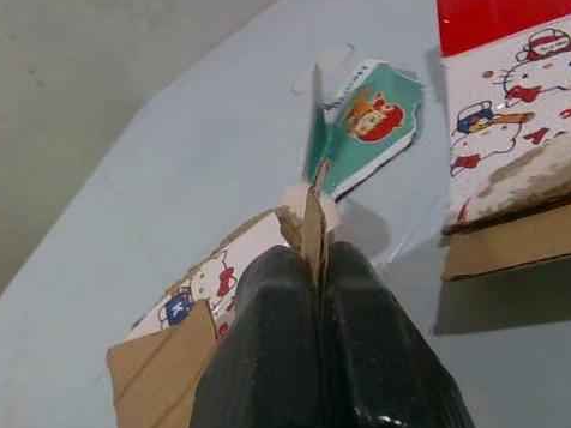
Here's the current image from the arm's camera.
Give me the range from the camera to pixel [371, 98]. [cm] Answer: ~23.4 centimeters
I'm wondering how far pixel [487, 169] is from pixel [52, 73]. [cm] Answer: ~86.0 centimeters
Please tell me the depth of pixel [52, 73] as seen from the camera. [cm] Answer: ~83.4 centimeters
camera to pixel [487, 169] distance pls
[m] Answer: ~0.144 meters
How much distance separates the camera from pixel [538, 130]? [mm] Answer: ~142 millimeters
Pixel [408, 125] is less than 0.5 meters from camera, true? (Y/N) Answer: Y
